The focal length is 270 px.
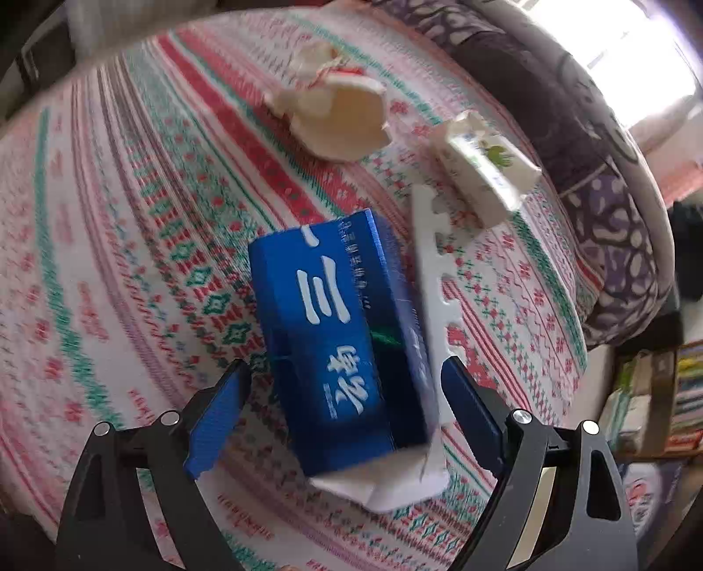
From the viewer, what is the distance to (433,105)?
0.20 meters

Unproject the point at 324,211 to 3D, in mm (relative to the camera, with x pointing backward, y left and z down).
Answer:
(-150, 12, -45)

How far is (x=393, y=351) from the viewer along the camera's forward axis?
0.334 ft

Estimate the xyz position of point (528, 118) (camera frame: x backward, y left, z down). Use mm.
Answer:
(-248, -248, -234)

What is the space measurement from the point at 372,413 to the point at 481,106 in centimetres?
33.9

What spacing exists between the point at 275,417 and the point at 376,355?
2.37 inches

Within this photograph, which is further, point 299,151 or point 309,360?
point 299,151

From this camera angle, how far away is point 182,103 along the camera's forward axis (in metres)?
0.14

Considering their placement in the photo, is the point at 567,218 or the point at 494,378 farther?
the point at 567,218

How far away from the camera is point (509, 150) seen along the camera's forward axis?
0.524ft

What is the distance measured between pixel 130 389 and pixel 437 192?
227mm

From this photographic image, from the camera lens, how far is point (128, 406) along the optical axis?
9.5 cm

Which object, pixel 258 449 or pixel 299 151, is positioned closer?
pixel 258 449

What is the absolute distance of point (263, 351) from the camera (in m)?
0.12

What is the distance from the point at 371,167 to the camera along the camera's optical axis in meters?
0.17

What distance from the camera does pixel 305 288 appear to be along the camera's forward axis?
10.4 centimetres

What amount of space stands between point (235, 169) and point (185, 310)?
3.42 inches
